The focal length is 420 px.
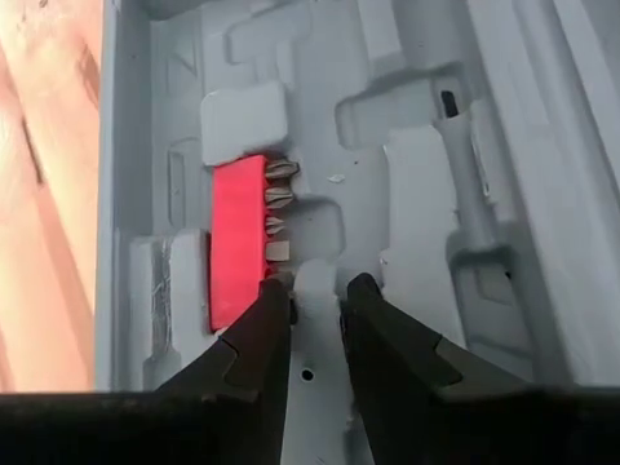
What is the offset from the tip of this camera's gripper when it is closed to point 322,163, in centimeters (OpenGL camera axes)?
(0.0, 3.9, -1.2)

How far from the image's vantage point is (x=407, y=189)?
0.111 meters

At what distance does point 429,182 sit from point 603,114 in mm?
39

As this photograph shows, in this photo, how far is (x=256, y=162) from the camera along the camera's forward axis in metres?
0.122

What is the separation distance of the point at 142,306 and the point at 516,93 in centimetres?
11.4

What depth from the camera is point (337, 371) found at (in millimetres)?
103

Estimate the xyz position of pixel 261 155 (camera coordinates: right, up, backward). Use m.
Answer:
(-0.014, 0.023, -0.123)

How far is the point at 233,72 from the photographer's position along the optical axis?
0.452ft

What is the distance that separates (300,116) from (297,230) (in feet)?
0.115

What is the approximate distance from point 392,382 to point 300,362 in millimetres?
34

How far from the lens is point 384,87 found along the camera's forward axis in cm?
12.2

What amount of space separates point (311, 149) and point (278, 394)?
71 millimetres

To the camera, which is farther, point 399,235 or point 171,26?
point 171,26

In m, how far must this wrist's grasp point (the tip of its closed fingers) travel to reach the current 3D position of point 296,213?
0.028

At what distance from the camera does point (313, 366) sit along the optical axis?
10.4 centimetres

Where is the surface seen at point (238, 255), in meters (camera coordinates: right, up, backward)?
(-0.020, -0.006, -0.116)

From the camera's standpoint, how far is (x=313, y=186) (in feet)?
0.397

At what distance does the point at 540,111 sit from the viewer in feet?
0.327

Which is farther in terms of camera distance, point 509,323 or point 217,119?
point 217,119

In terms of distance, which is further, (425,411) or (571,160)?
(571,160)

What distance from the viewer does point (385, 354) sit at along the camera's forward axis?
7.8 cm

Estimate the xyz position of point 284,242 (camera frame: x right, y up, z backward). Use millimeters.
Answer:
(-7, -3, -117)

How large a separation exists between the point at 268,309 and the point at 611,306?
0.232 feet

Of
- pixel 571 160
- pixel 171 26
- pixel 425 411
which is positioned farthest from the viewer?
pixel 171 26

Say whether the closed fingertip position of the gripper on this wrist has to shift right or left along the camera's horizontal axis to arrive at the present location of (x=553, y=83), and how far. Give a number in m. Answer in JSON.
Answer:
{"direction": "right", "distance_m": 0.053}

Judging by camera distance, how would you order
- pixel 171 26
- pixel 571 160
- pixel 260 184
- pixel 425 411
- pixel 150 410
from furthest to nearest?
pixel 171 26
pixel 260 184
pixel 571 160
pixel 425 411
pixel 150 410

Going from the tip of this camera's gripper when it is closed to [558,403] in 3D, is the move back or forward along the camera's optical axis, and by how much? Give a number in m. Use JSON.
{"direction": "back", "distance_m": 0.071}
